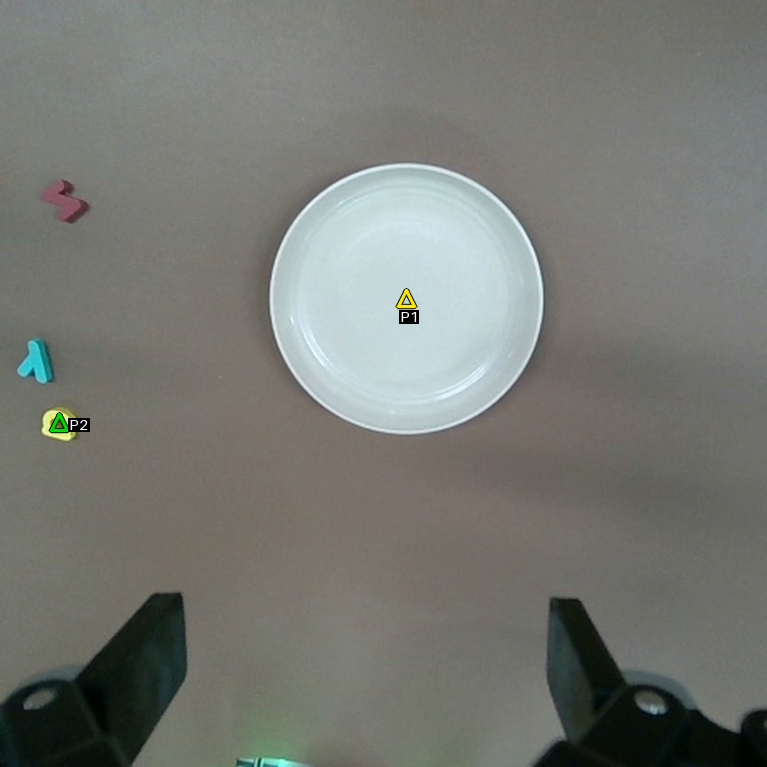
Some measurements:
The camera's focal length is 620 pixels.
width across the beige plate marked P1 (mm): 200
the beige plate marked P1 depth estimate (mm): 468
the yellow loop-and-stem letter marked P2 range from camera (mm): 513
